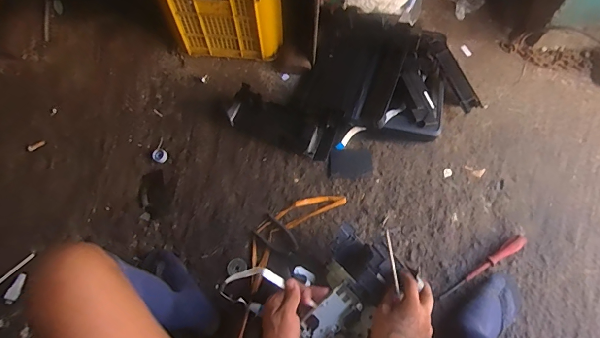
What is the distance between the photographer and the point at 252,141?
1.102 meters

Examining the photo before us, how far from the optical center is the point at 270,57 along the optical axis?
119.7 cm

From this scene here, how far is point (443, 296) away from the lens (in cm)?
93.7

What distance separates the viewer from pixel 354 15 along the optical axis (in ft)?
3.821

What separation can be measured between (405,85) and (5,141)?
4.055 ft

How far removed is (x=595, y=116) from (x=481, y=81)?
1.121 ft

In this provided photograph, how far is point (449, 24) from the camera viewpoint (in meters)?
1.242

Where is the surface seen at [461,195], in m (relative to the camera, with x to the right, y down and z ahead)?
(0.449, 0.073, 1.041)

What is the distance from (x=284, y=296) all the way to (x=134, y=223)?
653 millimetres

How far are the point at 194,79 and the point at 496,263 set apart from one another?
3.342 ft

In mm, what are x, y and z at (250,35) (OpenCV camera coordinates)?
(-150, -400, 1120)

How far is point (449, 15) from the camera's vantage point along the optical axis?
1262 millimetres

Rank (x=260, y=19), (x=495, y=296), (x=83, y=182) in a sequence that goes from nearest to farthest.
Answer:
(x=495, y=296) < (x=260, y=19) < (x=83, y=182)

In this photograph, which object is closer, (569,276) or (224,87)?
(569,276)

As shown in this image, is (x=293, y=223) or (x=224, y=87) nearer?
(x=293, y=223)

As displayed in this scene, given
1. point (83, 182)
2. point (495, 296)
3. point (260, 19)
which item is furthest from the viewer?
point (83, 182)

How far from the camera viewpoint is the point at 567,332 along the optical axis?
0.905 metres

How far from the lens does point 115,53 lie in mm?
1259

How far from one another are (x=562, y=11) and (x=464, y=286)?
0.808m

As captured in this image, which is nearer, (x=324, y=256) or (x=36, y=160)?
(x=324, y=256)

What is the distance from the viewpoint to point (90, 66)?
1234mm

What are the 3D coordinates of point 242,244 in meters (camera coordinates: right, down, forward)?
(-0.156, 0.204, 1.010)

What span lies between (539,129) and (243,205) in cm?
89.4
